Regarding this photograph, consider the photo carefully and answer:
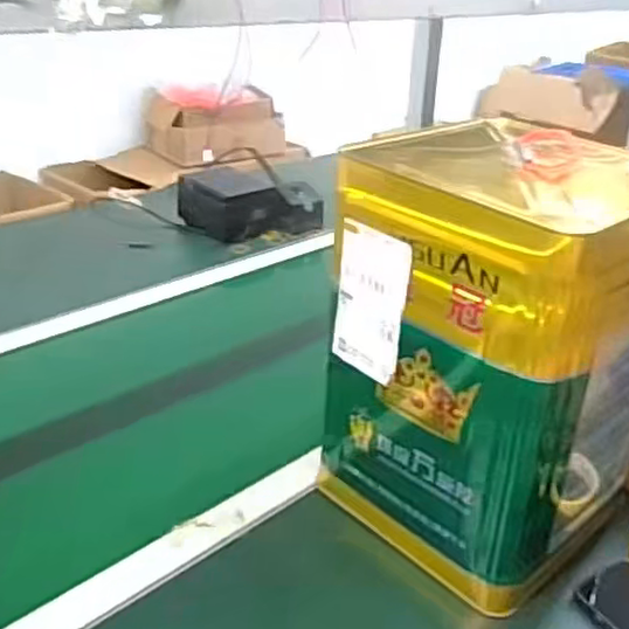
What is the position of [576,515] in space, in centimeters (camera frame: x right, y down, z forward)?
(24.2, 18.4, 70.2)

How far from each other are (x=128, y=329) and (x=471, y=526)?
75.9 centimetres

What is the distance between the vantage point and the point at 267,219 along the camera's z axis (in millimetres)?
1429

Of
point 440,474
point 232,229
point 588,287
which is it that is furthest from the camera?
point 232,229

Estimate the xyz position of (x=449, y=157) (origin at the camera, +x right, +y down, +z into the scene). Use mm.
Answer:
(114, -132, 630)

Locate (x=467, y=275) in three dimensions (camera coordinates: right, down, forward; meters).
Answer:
(0.113, -0.029, 0.556)

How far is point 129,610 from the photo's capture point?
2.163 ft

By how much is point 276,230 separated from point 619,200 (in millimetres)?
919

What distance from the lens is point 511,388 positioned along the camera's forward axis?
55.7cm

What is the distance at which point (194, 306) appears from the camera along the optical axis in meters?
1.30

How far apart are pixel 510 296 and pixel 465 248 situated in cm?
4.8

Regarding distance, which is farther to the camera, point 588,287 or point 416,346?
point 416,346

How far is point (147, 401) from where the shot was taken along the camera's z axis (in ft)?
2.96

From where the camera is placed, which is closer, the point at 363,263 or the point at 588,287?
the point at 588,287

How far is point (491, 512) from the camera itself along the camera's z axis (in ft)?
2.02

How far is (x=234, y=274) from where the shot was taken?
134.1cm

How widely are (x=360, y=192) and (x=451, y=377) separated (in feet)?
0.54

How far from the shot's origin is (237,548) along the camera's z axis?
71.5 cm

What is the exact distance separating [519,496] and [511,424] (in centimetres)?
6.3

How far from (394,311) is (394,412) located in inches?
3.64

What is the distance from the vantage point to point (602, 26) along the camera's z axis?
2.60 metres

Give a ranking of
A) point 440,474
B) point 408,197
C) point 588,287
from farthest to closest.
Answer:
point 440,474, point 408,197, point 588,287

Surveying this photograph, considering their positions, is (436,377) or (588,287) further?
(436,377)
